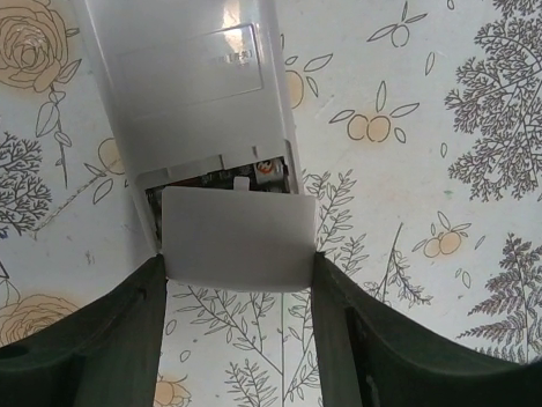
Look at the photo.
The depth at the spot at (x=188, y=353) is 7 inches.
As the crow flies, the spot at (x=524, y=127) to the spot at (x=477, y=362) is 6 inches.
Measured from the camera, the closer of the spot at (x=387, y=220) and the spot at (x=294, y=261) is the spot at (x=294, y=261).
Between the spot at (x=524, y=127) and the spot at (x=477, y=362), the one closer to the camera is the spot at (x=477, y=362).
The estimated distance from the spot at (x=387, y=220) to the spot at (x=282, y=90) is 3 inches.
The spot at (x=282, y=90) has a depth from the camera of 5 inches.
